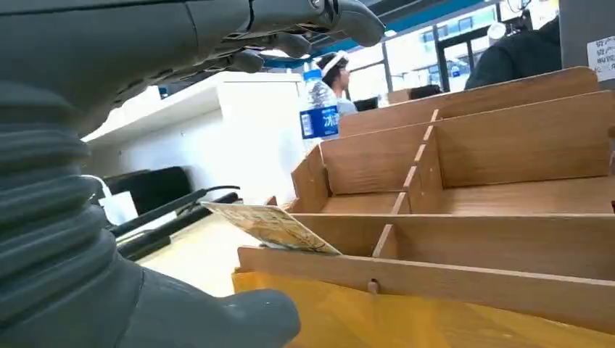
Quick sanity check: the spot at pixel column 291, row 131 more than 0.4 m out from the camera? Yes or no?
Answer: Yes
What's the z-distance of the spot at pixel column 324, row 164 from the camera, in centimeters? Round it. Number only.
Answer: 29
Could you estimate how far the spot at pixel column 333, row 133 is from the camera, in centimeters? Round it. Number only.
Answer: 53
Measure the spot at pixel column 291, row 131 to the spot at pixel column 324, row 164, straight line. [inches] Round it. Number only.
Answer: 13
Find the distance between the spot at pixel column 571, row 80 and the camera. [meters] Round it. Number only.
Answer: 0.20
